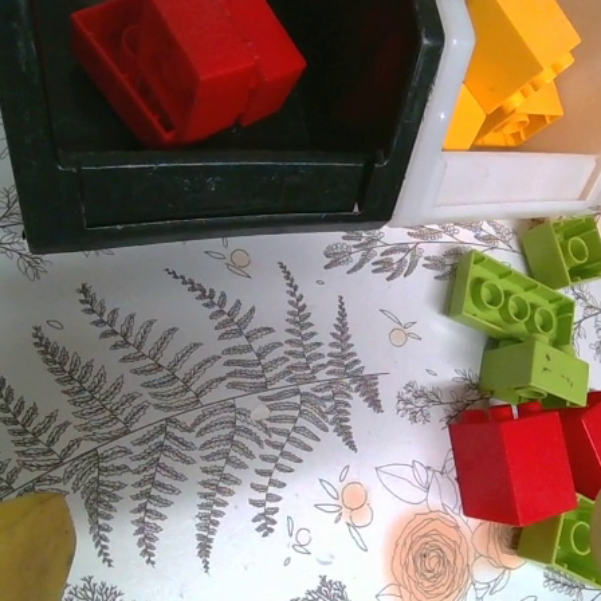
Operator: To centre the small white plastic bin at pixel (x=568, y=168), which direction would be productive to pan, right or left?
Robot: right
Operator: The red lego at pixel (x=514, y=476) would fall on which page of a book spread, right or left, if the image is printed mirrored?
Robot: left
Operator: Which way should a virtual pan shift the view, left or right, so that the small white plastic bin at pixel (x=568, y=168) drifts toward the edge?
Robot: left
